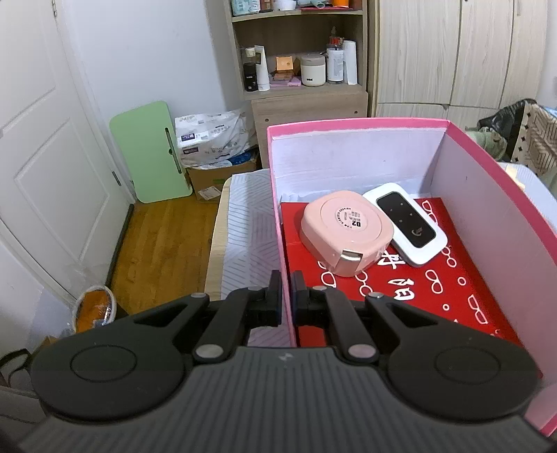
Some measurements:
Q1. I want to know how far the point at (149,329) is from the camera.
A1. 62 millimeters

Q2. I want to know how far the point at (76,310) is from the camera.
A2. 690 millimeters

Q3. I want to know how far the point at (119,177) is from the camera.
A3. 1362 millimeters

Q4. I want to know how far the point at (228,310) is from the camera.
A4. 81 millimeters

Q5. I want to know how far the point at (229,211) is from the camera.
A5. 310 millimeters

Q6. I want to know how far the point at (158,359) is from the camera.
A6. 52 millimeters

